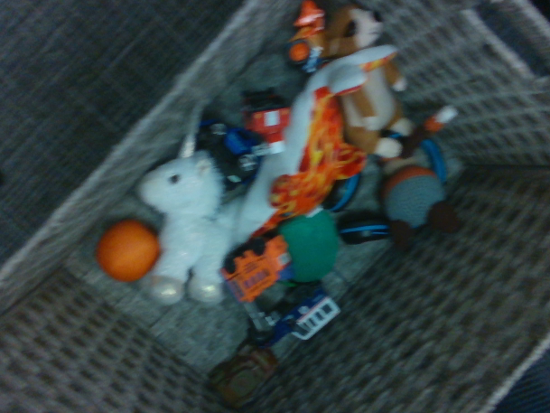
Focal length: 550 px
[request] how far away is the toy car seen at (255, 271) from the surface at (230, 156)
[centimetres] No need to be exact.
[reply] 13 centimetres
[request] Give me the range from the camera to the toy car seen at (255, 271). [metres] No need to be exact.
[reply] 0.62 metres
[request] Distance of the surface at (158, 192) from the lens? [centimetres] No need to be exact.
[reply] 61 centimetres
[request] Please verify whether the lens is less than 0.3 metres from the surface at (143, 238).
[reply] no
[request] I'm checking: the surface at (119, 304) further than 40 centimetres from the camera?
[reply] yes
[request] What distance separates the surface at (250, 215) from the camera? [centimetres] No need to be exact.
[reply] 62 centimetres
